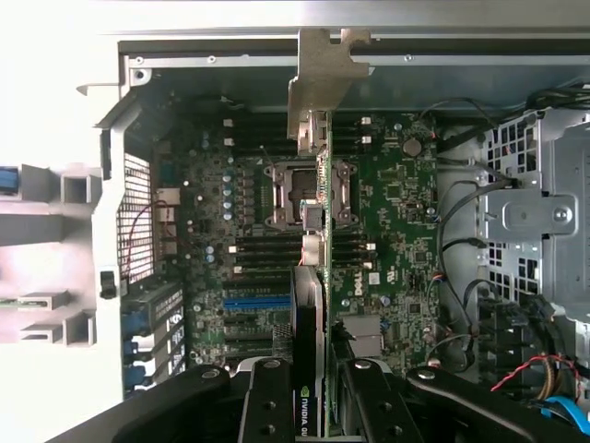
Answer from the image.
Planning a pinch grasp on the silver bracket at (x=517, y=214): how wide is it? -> around 1.9 inches
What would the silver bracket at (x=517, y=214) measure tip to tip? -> around 3.3 inches
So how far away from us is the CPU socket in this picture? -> around 15.8 inches
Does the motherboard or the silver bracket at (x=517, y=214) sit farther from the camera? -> the motherboard
